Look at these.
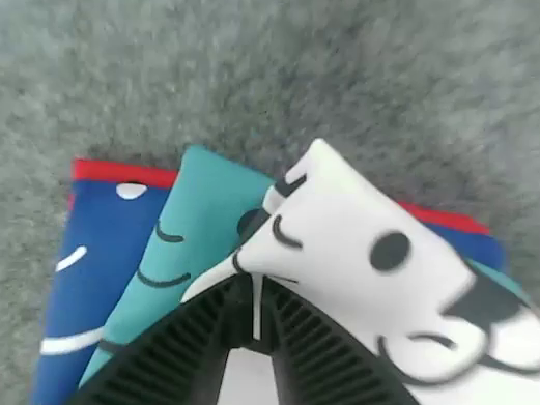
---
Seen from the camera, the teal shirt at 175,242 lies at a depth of 13.3 centimetres.
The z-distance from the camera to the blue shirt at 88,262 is 13.9 centimetres.
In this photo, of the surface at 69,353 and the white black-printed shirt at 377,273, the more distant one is the surface at 69,353.
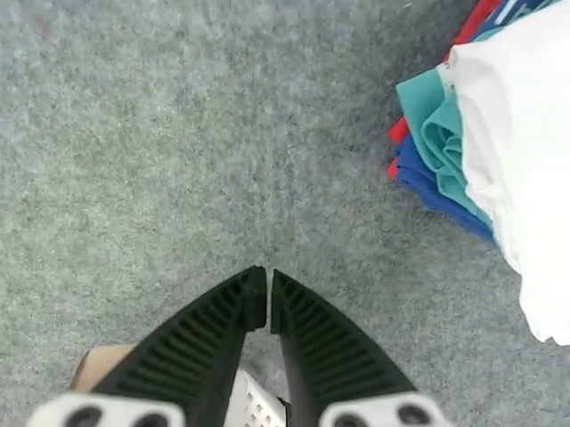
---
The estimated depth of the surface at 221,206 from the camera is 23.0 centimetres.
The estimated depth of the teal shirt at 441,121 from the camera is 16.5 centimetres.
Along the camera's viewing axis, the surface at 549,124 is 14.2 centimetres out.
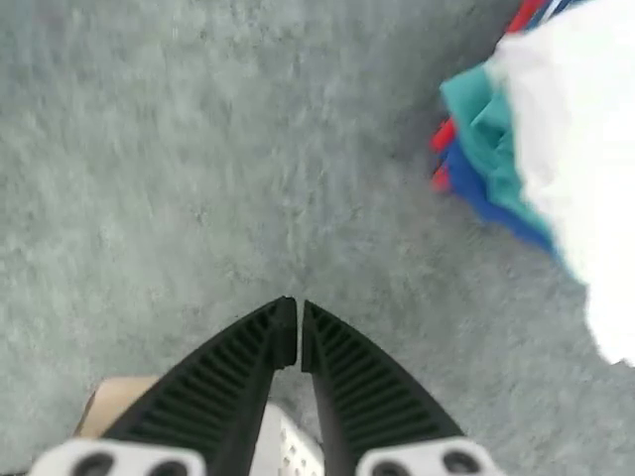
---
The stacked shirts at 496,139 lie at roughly 18.1 centimetres from the camera.
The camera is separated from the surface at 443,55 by 21.3 centimetres.
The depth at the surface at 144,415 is 8.3 centimetres.
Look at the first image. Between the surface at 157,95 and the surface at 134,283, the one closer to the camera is the surface at 134,283.
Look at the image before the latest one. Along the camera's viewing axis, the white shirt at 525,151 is 14.5 centimetres out.
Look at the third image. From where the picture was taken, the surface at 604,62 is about 15.5 centimetres away.
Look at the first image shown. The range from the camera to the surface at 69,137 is 16.8 centimetres.
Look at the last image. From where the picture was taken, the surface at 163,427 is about 8.2 centimetres away.
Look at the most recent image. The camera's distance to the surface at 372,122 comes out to 21.9 centimetres.
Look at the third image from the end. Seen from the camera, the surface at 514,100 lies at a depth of 18.2 centimetres.
